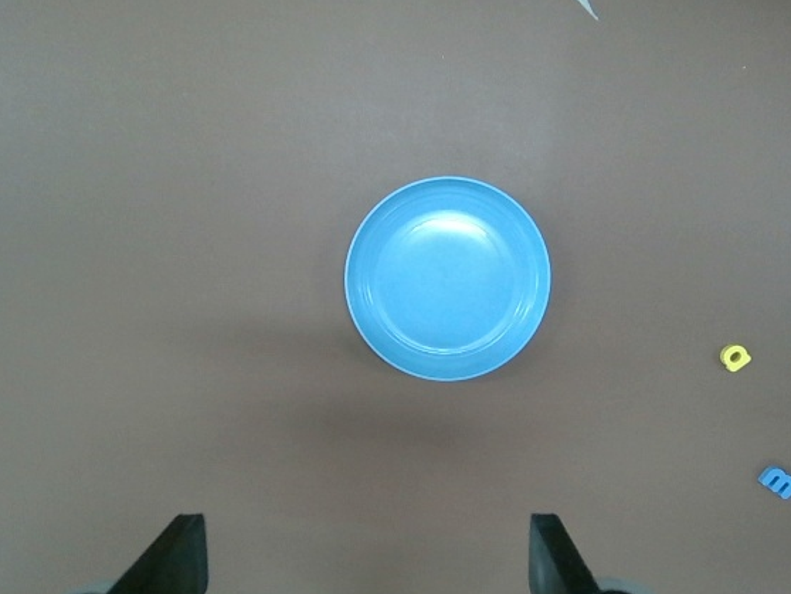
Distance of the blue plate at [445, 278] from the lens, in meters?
0.543 meters
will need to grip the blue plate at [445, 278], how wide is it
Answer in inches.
7.8 inches
